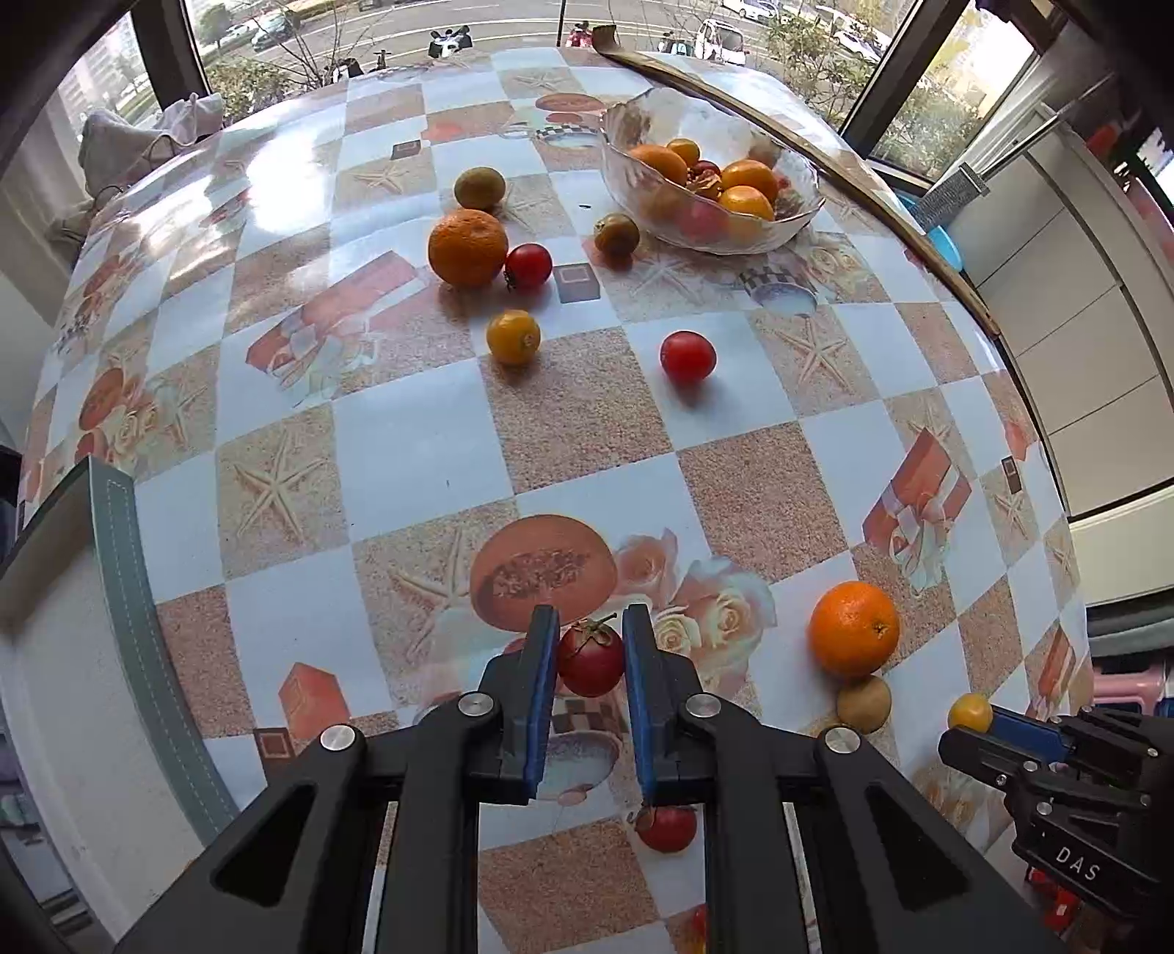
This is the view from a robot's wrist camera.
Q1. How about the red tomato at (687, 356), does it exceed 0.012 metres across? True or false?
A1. True

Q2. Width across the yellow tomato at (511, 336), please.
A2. 0.021 metres

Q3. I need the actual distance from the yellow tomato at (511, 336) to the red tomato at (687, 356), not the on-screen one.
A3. 0.071 metres

